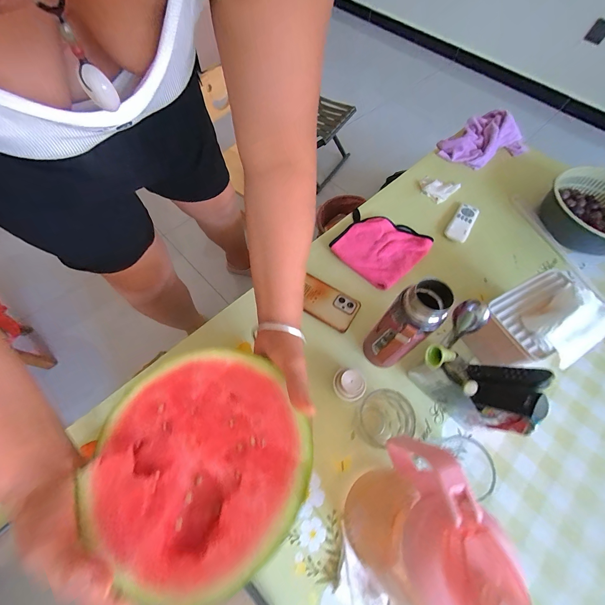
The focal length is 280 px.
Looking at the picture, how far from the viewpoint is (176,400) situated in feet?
0.958

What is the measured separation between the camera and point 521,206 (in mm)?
694

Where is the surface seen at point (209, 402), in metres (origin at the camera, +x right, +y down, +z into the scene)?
(-0.096, 0.104, 0.291)

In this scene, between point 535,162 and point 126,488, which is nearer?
point 126,488

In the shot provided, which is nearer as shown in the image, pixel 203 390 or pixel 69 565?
pixel 69 565

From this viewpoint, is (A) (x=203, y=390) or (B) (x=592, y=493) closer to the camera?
(A) (x=203, y=390)

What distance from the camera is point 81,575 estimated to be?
193 mm

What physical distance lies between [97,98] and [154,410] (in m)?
0.266

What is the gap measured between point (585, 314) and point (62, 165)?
2.651 feet

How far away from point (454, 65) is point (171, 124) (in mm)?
1766

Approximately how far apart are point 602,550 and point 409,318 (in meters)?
0.462

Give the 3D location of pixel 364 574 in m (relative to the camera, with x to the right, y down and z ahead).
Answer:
(0.081, 0.359, 0.371)

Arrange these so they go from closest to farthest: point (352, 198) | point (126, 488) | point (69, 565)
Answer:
point (69, 565) < point (126, 488) < point (352, 198)

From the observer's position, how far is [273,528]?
22.7 cm

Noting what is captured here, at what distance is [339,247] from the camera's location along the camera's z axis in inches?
23.74

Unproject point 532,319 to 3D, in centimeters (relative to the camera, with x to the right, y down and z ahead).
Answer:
(38.1, 2.8, 46.7)

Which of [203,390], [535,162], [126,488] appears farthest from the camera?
[535,162]

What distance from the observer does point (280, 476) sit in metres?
0.248

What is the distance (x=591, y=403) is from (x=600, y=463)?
103 mm

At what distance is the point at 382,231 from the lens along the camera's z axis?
636 millimetres

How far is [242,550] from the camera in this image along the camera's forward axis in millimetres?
219

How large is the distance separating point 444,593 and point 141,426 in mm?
292

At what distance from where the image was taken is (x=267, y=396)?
0.288 metres
